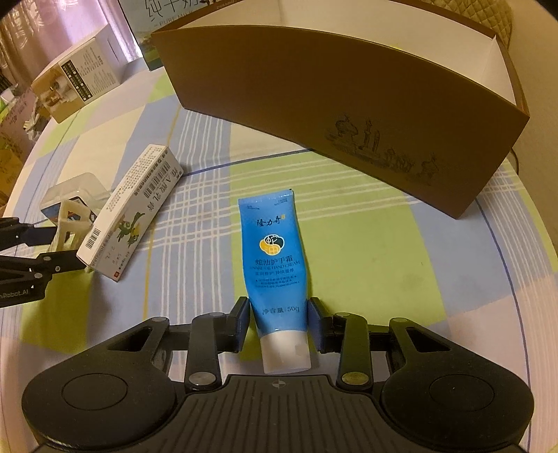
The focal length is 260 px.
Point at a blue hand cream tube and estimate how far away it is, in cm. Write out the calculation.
Position in the image: (274, 266)
Edge pixels: (246, 288), (306, 278)
Size in pixels = √((306 - 246)² + (288 - 278)²) = 61 px
Real size ≈ 3.6 cm
Depth = focal length · real size / size in pixels = 260 · 3.6 / 61 = 15.3 cm
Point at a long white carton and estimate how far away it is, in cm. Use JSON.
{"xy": [144, 187], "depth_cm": 20.3}
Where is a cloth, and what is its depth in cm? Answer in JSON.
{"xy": [477, 277], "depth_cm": 16.1}
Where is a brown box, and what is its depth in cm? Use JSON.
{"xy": [411, 95], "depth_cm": 12.5}
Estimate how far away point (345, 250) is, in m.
0.189
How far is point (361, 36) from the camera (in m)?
0.290
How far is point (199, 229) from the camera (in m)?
0.214
